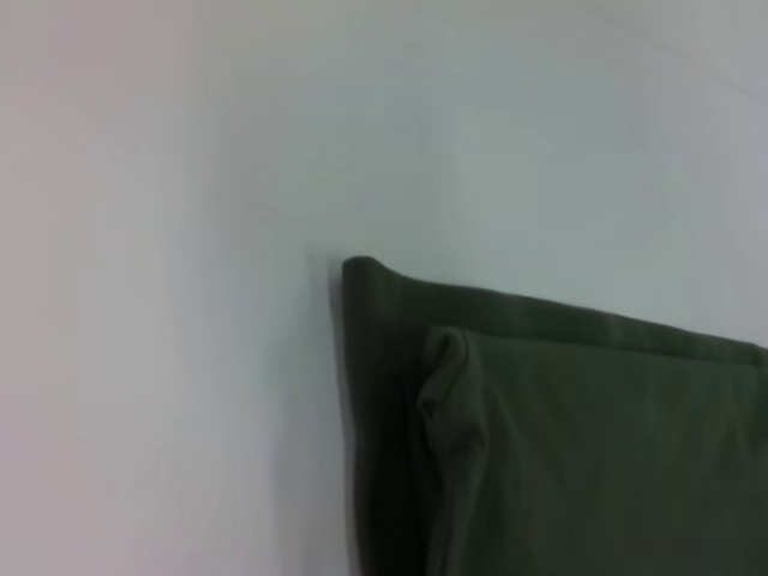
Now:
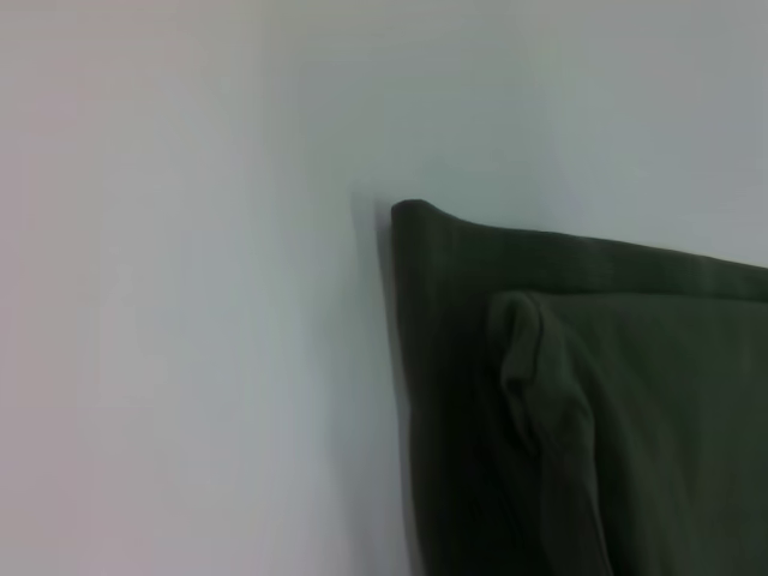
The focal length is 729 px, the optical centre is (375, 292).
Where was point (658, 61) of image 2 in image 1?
[574, 144]
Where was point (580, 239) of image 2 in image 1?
[505, 295]
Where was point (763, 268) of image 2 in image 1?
[666, 325]
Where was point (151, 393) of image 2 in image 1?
[127, 417]
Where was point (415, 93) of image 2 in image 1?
[364, 164]
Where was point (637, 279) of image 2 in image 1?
[555, 331]
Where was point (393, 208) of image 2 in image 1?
[344, 262]
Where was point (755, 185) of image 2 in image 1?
[659, 253]
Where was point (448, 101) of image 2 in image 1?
[392, 172]
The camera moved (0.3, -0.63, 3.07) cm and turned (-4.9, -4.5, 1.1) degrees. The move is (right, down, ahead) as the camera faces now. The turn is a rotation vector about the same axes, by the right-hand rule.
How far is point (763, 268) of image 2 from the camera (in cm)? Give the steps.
Match in image 1: (666, 325)
Lens distortion: small
Without the rotation = (666, 325) rotated by (4.9, 4.5, -1.1) degrees = (735, 256)
Parallax in x = 735 - 763 = -28 px
Pixels from centre = 735 - 375 = 360 px
Depth = (focal length · move right - pixels from centre · move ahead) / parallax = (729 · 0.3 - 360 · 3.07) / (-28) = (218.7 - 1105.2) / (-28) = -886.5 / (-28) = 31.7 cm
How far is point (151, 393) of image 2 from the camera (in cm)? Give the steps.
Match in image 1: (127, 417)
Lens distortion: small
Without the rotation = (127, 417) rotated by (4.9, 4.5, -1.1) degrees = (193, 355)
Parallax in x = 193 - 151 = 42 px
Pixels from centre = 193 - 375 = -182 px
Depth = (focal length · move right - pixels from centre · move ahead) / parallax = (729 · 0.3 - (-182) · 3.07) / 42 = (218.7 - (-558.74)) / 42 = 777.44 / 42 = 18.5 cm
